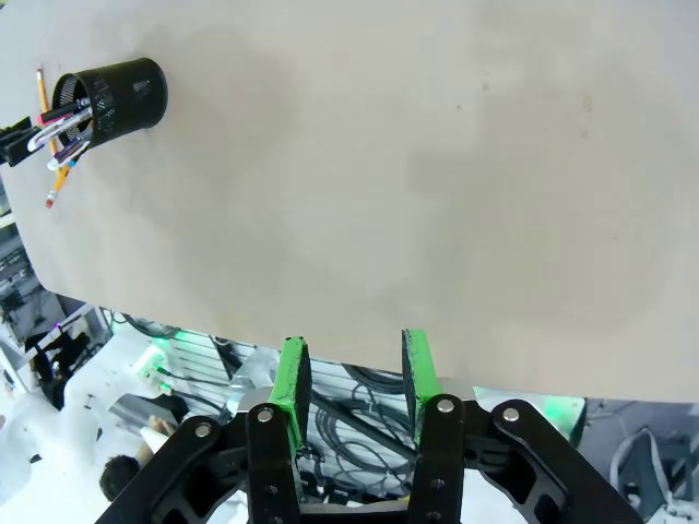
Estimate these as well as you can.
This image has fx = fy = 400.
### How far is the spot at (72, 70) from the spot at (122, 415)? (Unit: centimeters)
It comes to 344.3 centimeters.

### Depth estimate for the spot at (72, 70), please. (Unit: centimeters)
Looks like 37.6 centimeters.

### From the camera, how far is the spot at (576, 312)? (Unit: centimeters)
The spot at (576, 312) sits about 31.6 centimeters away.

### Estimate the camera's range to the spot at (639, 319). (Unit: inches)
11.6 inches, roughly.

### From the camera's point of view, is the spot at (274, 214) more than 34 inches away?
No

